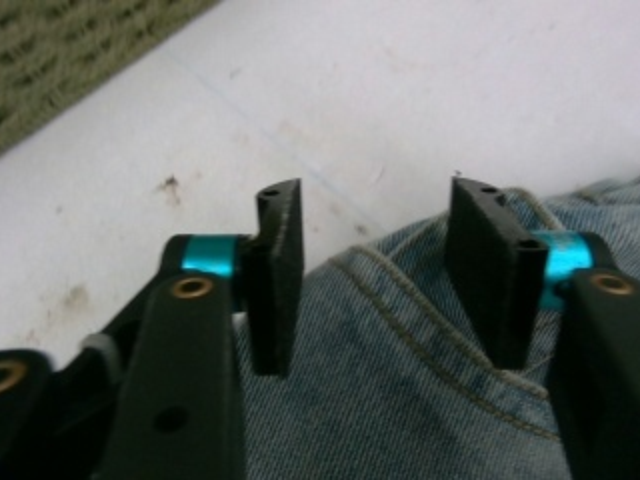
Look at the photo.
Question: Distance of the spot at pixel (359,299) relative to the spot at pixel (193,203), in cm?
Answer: 8.0 cm.

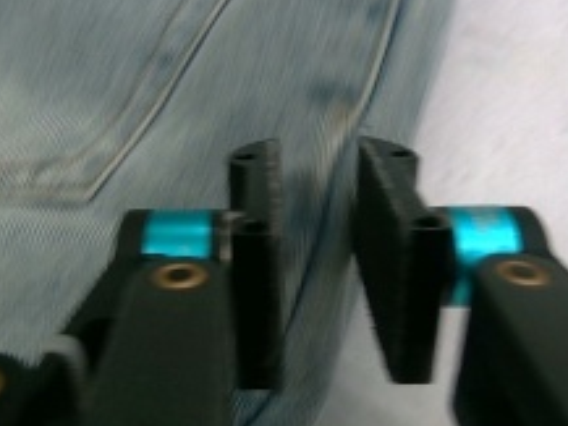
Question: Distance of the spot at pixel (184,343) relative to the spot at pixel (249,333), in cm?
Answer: 2.9 cm.

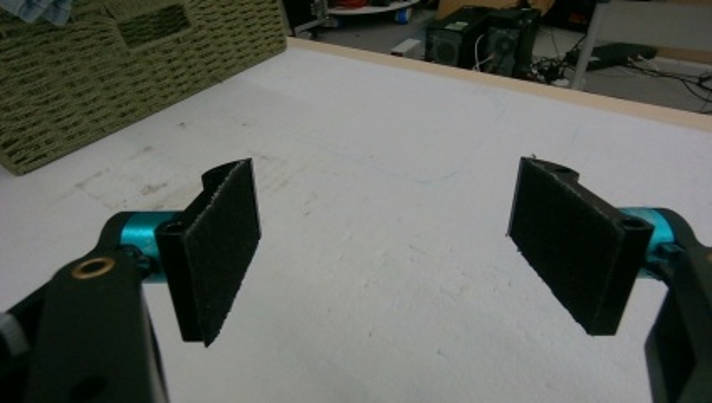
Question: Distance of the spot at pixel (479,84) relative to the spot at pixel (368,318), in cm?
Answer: 33.5 cm.

